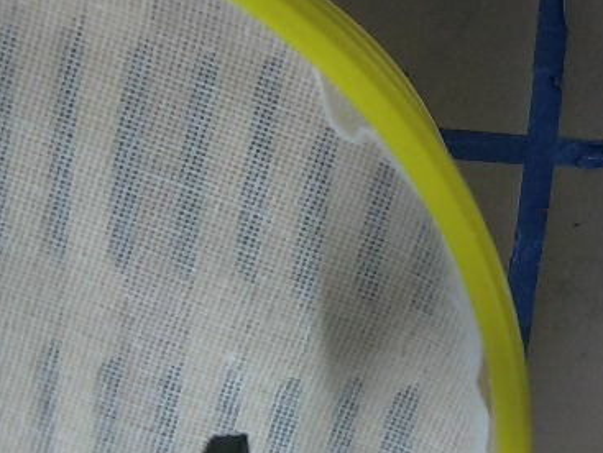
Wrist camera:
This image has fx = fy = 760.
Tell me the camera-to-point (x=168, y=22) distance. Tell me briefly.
Roughly 15.9 cm.
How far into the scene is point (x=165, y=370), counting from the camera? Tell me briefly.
Maybe 18.5 cm.
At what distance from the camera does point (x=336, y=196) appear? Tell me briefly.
16.5 cm, roughly.
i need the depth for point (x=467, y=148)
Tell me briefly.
Depth: 24.3 cm.
